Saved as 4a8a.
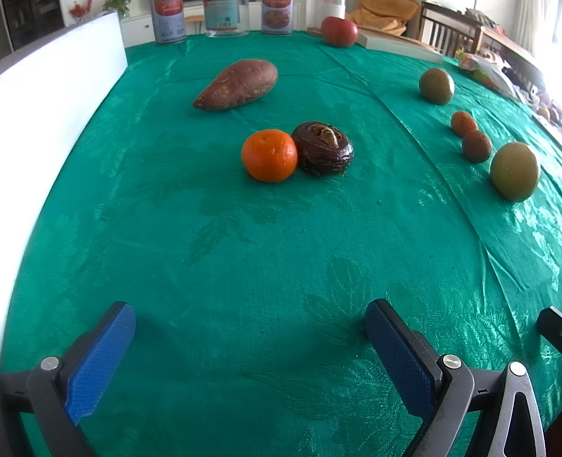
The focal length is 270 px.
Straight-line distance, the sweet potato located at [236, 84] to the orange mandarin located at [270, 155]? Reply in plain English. Looks like 10.0 cm.
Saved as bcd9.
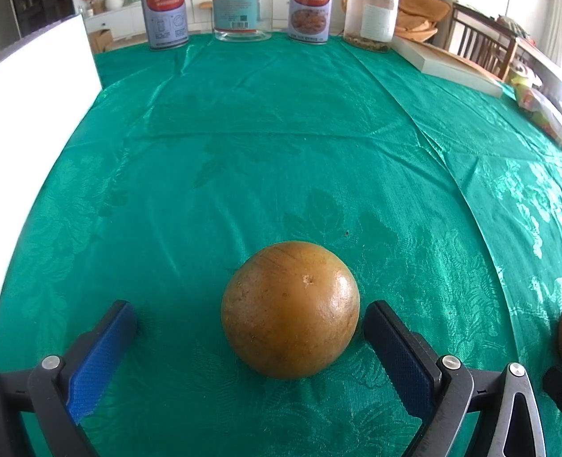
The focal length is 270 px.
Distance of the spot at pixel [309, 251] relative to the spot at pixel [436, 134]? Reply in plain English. About 21.2 cm apart.
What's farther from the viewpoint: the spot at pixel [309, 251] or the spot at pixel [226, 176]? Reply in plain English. I'd go with the spot at pixel [226, 176].
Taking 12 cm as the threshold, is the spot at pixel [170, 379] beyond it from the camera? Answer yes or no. No
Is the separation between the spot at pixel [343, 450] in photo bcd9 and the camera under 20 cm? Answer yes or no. Yes
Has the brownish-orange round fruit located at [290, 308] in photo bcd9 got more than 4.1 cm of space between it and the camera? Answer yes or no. Yes
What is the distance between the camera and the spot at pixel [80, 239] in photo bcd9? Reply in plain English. It's 12.4 cm away.
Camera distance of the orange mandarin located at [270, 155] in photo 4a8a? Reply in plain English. Somewhere near 15.1 cm.
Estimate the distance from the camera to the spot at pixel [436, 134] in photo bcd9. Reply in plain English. Close to 21.6 cm.
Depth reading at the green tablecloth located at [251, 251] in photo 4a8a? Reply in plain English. It's about 13.4 cm away.
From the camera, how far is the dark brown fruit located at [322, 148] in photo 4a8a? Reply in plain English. About 16.0 cm from the camera.
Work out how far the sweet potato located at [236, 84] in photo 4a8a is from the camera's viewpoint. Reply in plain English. 20.5 cm, roughly.
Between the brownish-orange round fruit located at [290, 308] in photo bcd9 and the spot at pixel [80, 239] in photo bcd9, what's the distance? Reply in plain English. Approximately 12.6 cm.
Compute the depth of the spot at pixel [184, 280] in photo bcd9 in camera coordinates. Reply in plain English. Around 11.9 cm.
